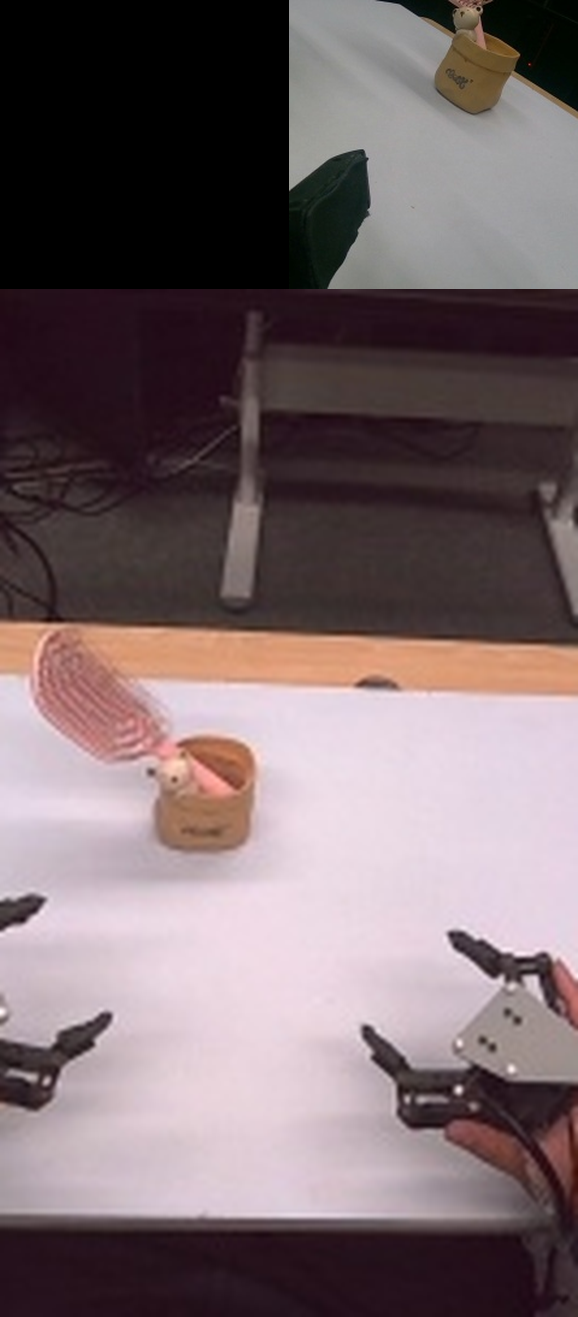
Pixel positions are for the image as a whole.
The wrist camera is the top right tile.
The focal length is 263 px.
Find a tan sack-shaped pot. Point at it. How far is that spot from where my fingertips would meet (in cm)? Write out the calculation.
Where the fingertips would meet: pixel (479, 159), depth ~ 11.2 cm
Tan sack-shaped pot: pixel (477, 71), depth ~ 28.6 cm
Ahead = object depth - fingertip depth = 28.6 - 11.2 = 17.4 cm
Right of the fingertips ~ 1.2 cm
Down from the fingertips ~ -8.6 cm
Distance = sqrt(ahead**2 + right**2 + down**2) = sqrt(17.4**2 + 1.2**2 + (-8.6)**2) = 19.4 cm
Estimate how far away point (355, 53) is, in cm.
34.0
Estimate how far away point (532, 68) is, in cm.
182.8
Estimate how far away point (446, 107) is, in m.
0.31
